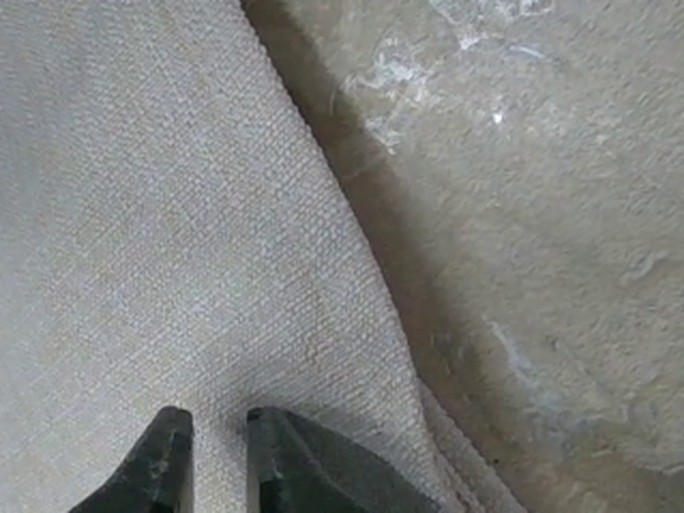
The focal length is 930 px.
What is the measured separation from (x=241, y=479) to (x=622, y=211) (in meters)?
0.07

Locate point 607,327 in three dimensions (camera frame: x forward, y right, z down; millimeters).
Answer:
(122, 33, 9)

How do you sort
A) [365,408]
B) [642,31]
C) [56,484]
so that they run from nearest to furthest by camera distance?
1. [642,31]
2. [365,408]
3. [56,484]

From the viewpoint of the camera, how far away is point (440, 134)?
0.428 feet

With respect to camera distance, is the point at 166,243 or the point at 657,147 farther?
the point at 166,243

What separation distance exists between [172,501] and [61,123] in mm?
87

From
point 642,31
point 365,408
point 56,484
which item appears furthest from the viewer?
point 56,484

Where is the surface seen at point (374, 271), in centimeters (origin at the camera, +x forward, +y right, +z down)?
(13.4, 0.4, 0.2)

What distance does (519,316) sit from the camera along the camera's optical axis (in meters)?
0.13

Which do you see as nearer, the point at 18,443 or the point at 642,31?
the point at 642,31

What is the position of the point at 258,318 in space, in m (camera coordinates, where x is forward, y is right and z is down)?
(0.145, -0.013, 0.010)

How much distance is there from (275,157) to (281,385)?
0.114ft

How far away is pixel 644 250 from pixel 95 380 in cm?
10.1

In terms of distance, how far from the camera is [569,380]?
125 millimetres

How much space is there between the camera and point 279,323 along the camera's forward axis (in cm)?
14.3

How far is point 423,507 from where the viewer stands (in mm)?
131

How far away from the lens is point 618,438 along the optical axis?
0.12 m

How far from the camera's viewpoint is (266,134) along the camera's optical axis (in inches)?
5.53

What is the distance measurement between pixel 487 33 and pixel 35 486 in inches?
5.02

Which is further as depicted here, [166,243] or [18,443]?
[18,443]

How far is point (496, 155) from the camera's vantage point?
127 mm

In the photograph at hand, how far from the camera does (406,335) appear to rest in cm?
13.7
